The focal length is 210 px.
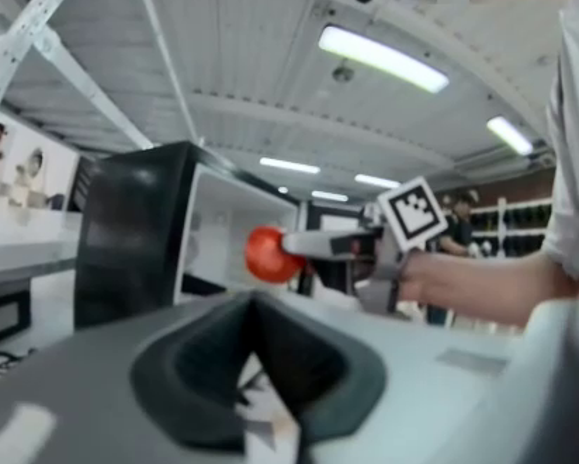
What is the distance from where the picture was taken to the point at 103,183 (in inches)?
11.18

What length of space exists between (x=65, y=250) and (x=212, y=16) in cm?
202.2

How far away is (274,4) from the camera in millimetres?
1065

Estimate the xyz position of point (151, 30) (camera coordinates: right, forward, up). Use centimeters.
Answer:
(-48.1, 44.2, 72.1)

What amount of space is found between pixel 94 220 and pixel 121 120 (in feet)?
1.376

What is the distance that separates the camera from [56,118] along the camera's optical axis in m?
0.423

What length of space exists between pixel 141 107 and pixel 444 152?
460.3cm

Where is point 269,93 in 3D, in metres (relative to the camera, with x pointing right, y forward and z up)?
(-0.207, 2.298, 1.733)

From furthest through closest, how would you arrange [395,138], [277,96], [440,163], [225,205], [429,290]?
1. [440,163]
2. [395,138]
3. [277,96]
4. [225,205]
5. [429,290]

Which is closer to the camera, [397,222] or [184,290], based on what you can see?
[397,222]

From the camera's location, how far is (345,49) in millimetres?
1191

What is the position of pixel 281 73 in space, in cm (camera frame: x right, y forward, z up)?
(-2.5, 191.5, 170.7)

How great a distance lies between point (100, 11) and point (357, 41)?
1525 millimetres

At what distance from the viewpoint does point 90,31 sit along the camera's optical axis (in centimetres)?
37.7

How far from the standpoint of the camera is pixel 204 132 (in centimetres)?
341.2

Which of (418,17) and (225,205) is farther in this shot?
(418,17)

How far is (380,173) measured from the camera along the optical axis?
4547 mm

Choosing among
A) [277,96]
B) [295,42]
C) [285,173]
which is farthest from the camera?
[285,173]

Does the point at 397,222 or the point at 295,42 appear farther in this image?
the point at 295,42

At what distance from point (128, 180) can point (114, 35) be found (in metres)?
0.865

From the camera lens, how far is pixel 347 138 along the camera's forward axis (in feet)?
10.282

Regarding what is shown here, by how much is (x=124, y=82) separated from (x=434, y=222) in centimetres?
142.5

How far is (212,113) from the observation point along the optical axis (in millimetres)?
2739
